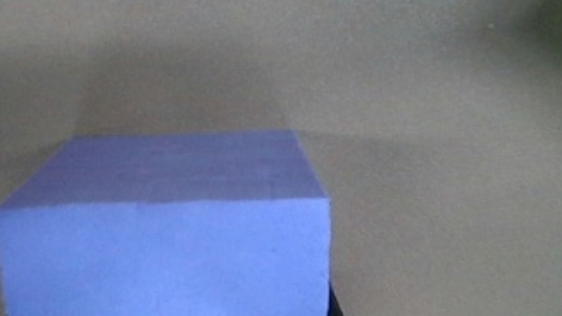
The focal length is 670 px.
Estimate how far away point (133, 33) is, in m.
0.174
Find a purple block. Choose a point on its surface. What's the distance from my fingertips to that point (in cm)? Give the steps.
Where the fingertips would meet: at (178, 306), depth: about 16.4 cm
Purple block: at (162, 258), depth: about 11.5 cm
Ahead = object depth - fingertip depth = 11.5 - 16.4 = -4.9 cm
Right of the fingertips: about 0.0 cm
Down from the fingertips: about -2.6 cm
Straight-line distance = sqrt(ahead^2 + right^2 + down^2) = sqrt((-4.9)^2 + 0.0^2 + (-2.6)^2) = 5.5 cm
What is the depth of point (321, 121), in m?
0.176
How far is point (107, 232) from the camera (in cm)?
11.4
